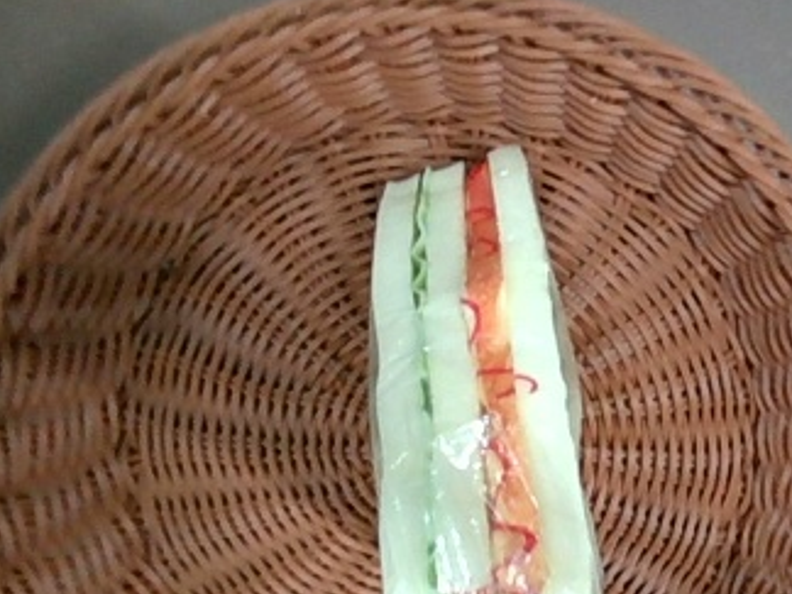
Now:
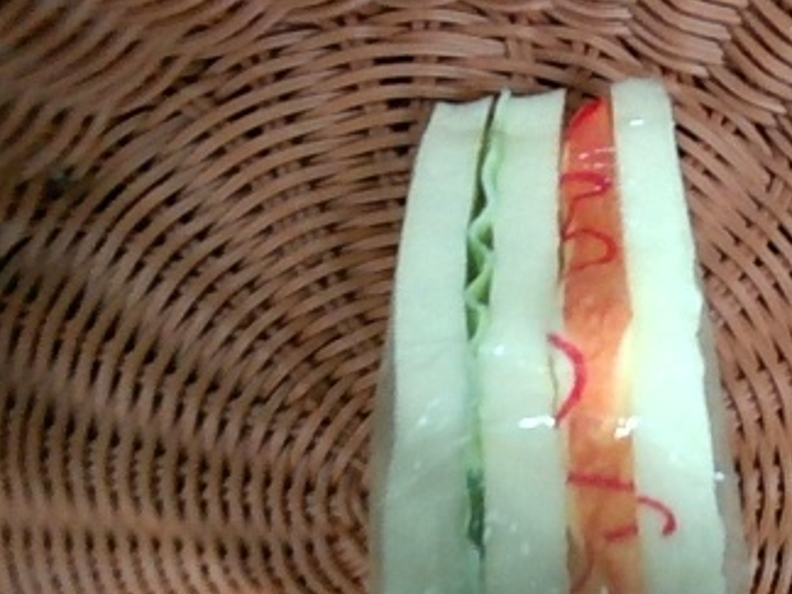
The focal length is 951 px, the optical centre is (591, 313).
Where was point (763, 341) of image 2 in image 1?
[626, 302]
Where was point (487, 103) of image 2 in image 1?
[417, 177]
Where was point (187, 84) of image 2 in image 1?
[236, 196]
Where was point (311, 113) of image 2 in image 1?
[315, 202]
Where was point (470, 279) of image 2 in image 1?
[414, 277]
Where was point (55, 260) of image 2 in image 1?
[169, 319]
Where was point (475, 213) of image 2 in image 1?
[414, 241]
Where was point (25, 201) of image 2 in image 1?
[148, 284]
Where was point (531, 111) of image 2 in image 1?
[444, 176]
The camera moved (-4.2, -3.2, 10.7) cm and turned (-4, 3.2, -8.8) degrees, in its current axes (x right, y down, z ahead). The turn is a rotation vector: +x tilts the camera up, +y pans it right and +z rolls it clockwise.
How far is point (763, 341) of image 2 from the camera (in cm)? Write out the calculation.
Same point in image 1: (626, 302)
Lens distortion: small
Corrected for the turn = (626, 302) rotated by (4, -3.2, 8.8) degrees = (579, 237)
Shift in x = 579 - 763 = -184 px
Pixels from centre = 579 - 591 = -12 px
Depth = (focal length * move right - pixels from centre * move ahead) / shift = (951 * (-4.2) - (-12) * 10.7) / (-184) = (-3994.2 - (-128.4)) / (-184) = -3865.8 / (-184) = 21.0 cm
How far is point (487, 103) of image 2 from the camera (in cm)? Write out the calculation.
Same point in image 1: (417, 177)
Lens distortion: small
Corrected for the turn = (417, 177) rotated by (4, -3.2, 8.8) degrees = (388, 77)
Shift in x = 388 - 487 = -99 px
Pixels from centre = 388 - 591 = -203 px
Depth = (focal length * move right - pixels from centre * move ahead) / shift = (951 * (-4.2) - (-203) * 10.7) / (-99) = (-3994.2 - (-2172.1)) / (-99) = -1822.1 / (-99) = 18.4 cm
